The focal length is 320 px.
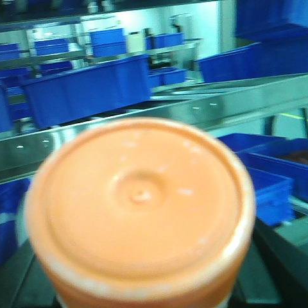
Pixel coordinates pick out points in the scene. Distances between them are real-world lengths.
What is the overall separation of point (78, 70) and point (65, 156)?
0.997m

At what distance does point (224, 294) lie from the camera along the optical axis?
7.8 cm

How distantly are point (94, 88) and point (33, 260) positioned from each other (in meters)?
1.026

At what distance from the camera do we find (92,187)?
0.080 metres

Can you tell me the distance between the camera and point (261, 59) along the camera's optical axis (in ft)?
4.639

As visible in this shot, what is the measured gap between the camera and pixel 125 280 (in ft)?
0.222

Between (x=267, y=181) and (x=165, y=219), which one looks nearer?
(x=165, y=219)

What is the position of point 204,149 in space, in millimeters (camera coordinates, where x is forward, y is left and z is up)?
(89, -14, 1)

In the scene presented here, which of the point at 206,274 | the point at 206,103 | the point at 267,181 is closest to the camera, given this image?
the point at 206,274

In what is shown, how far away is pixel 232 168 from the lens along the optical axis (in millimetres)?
85

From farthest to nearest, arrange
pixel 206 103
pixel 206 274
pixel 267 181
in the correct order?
pixel 267 181
pixel 206 103
pixel 206 274

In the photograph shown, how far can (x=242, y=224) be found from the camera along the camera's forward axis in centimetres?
7.6

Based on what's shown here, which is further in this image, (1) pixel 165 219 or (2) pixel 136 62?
(2) pixel 136 62

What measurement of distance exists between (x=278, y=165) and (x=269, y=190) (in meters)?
0.292

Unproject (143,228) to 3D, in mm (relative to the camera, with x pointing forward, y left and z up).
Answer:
(75, 3, -17)

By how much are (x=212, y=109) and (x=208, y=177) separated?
34.43 inches

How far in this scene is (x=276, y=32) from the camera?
1.221 meters

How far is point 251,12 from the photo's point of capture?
1.236 meters

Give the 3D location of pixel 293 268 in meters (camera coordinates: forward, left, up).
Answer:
(0.077, -0.033, -0.027)

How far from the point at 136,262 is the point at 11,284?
0.035 m

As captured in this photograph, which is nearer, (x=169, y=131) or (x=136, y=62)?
(x=169, y=131)

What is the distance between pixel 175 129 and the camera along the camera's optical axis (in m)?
0.091

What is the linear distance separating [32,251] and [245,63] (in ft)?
4.973
